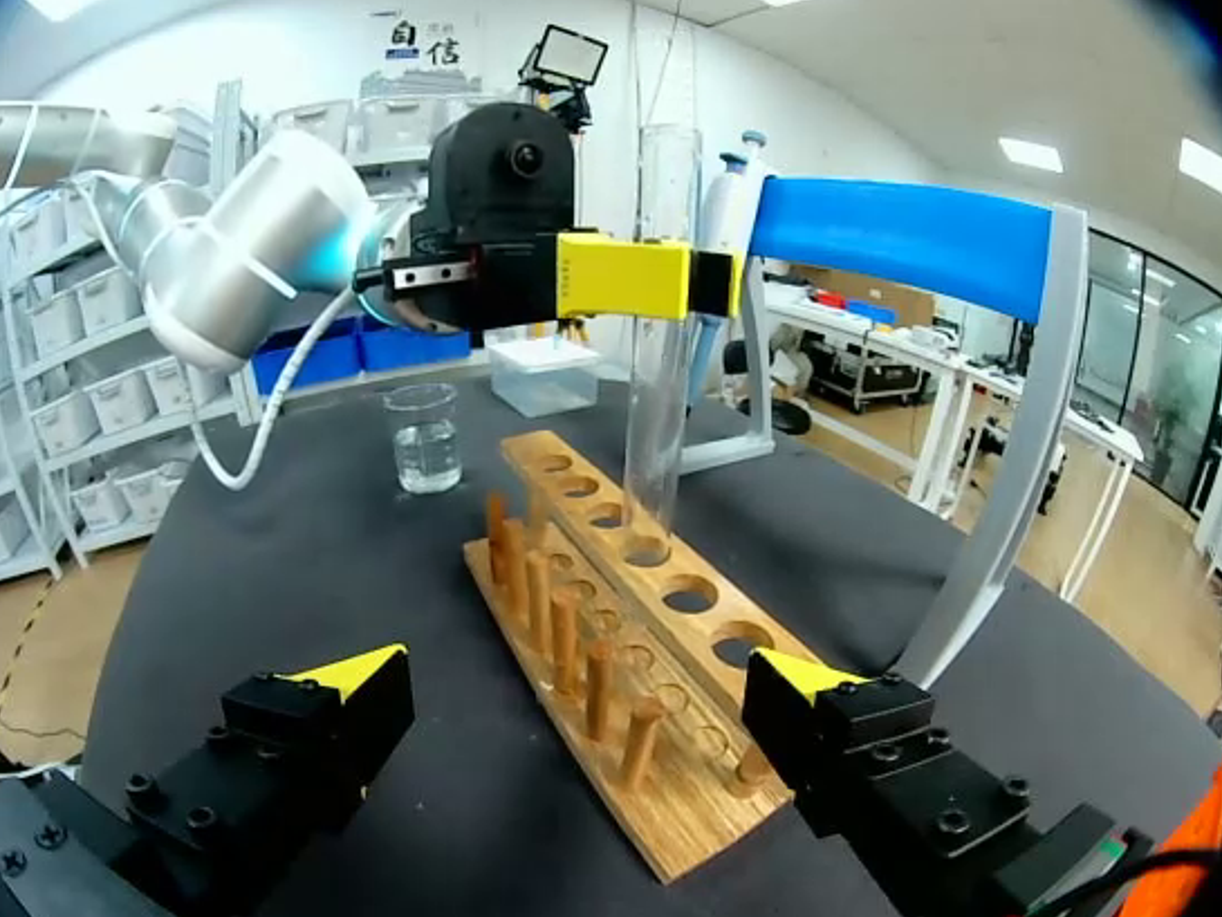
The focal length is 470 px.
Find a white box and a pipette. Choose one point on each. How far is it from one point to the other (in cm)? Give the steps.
White box: pixel (543, 368), depth ≈ 53.3 cm
Pipette: pixel (729, 200), depth ≈ 27.7 cm
Difference across the image ≈ 16.2 cm
Depth difference = 53.3 - 27.7 = 25.6 cm
Total distance = √(difference across the image² + depth difference²) = √(16.2² + 25.6²) = 30.3 cm
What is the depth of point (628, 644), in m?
0.235
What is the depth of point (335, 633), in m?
0.252
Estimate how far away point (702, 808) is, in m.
0.153
